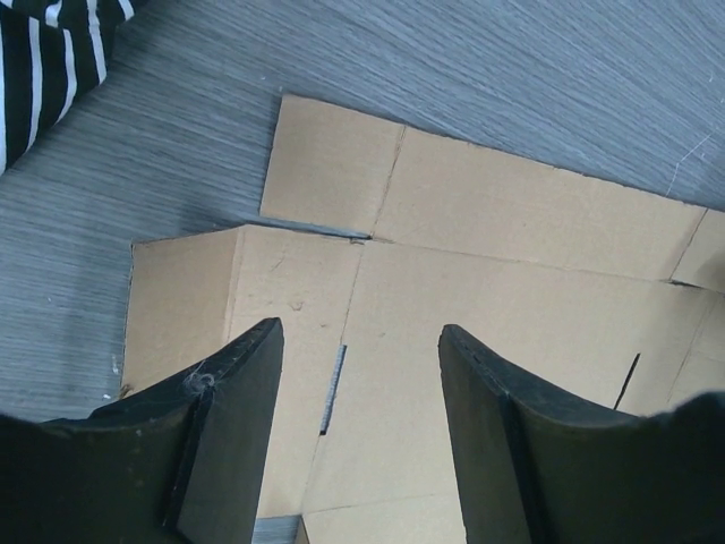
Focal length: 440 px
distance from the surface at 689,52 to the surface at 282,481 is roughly 35.6 cm
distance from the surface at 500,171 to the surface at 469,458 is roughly 17.9 cm
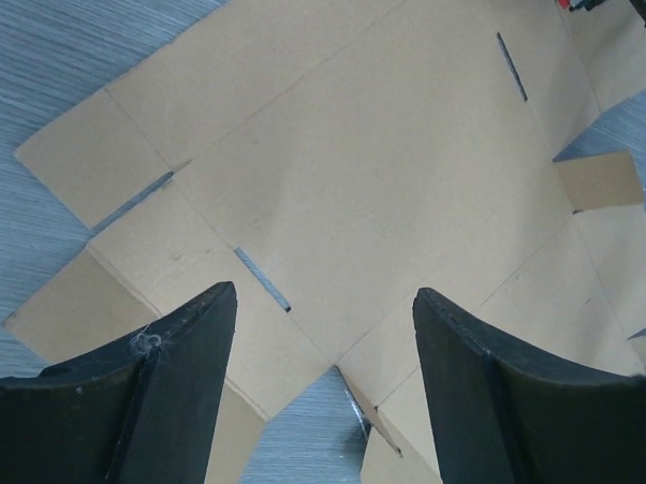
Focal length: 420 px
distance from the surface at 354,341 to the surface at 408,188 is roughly 12.6 cm
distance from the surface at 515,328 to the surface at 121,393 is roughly 39.2 cm
